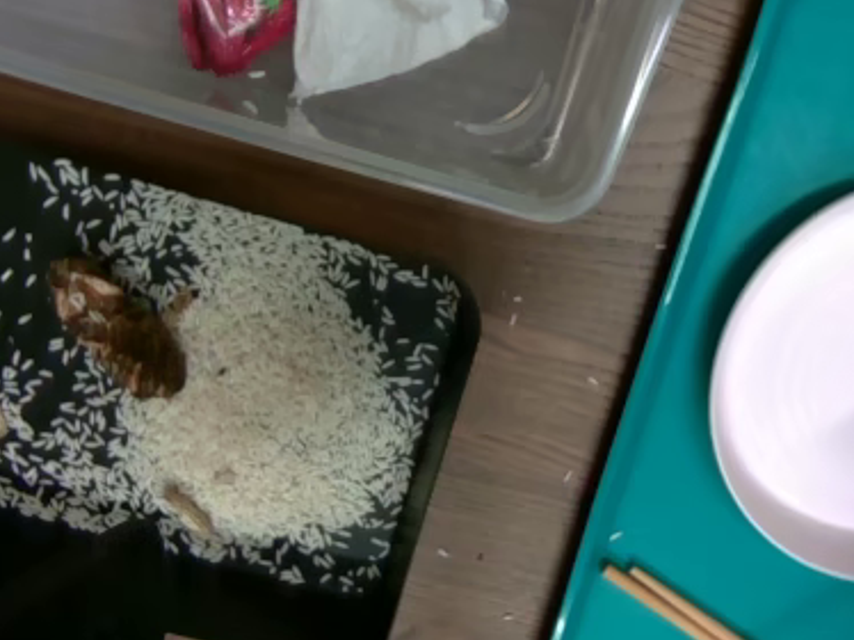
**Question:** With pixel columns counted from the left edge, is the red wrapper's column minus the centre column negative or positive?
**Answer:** negative

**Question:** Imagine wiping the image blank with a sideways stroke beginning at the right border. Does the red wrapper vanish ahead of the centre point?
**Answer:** no

